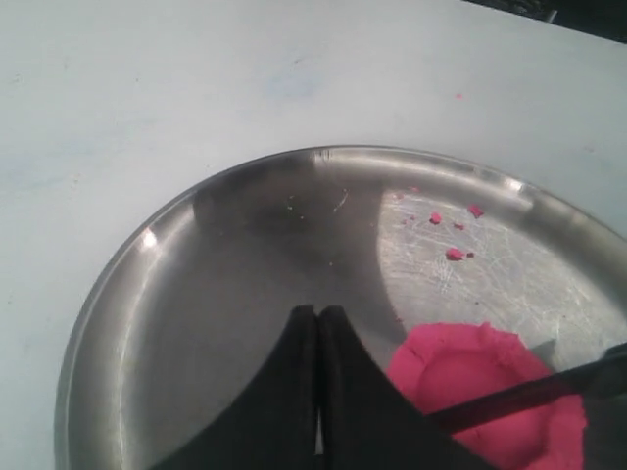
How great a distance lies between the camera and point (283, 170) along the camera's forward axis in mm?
265

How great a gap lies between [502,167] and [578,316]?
0.120 meters

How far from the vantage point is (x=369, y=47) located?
1.453 ft

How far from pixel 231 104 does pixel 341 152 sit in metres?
0.100

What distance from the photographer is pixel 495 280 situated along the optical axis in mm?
233

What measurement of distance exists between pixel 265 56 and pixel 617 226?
0.281m

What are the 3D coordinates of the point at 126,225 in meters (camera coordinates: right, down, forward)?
(-0.088, 0.006, 0.232)

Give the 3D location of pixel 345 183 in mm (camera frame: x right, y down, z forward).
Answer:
(19, -17, 273)

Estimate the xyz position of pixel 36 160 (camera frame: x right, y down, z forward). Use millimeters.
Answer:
(-147, -29, 261)

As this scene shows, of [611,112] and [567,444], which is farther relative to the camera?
[611,112]

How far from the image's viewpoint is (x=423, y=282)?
0.227 m

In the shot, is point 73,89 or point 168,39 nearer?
point 73,89

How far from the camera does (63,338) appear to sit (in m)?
0.184

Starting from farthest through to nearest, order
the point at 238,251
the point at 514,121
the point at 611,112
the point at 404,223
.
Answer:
1. the point at 611,112
2. the point at 514,121
3. the point at 404,223
4. the point at 238,251

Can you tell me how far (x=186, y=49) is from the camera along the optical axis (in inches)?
15.29

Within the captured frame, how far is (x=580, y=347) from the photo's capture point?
8.20 inches

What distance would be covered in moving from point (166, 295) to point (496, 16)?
52.3 cm

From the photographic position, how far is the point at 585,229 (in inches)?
9.91

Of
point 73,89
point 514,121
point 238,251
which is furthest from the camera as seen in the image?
point 514,121

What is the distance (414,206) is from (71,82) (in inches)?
9.46

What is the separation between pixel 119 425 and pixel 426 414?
97 mm

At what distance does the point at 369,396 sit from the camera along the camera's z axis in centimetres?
7.7

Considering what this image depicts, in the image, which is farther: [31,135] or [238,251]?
[31,135]
